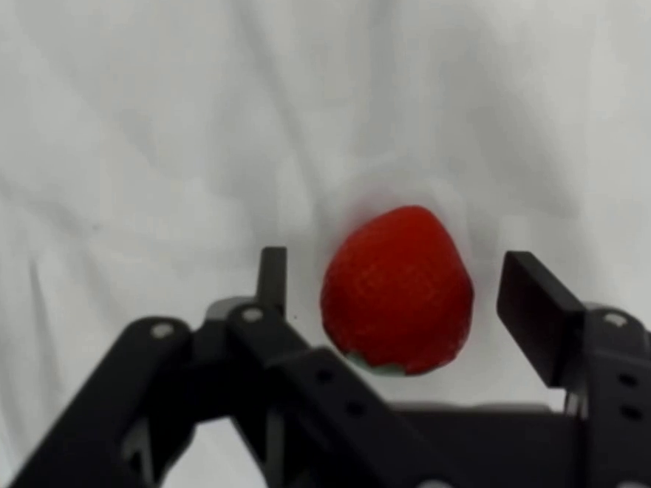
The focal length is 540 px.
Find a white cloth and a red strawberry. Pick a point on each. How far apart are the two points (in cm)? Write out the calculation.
White cloth: pixel (164, 112), depth ≈ 17.2 cm
Red strawberry: pixel (397, 294), depth ≈ 14.7 cm
Difference across the image ≈ 8.8 cm
Depth difference = 17.2 − 14.7 = 2.5 cm
Total distance = √(difference across the image² + depth difference²) = √(8.8² + 2.5²) = 9.1 cm
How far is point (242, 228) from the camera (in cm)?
18.2
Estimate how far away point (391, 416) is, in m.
0.08
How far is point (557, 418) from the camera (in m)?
0.09
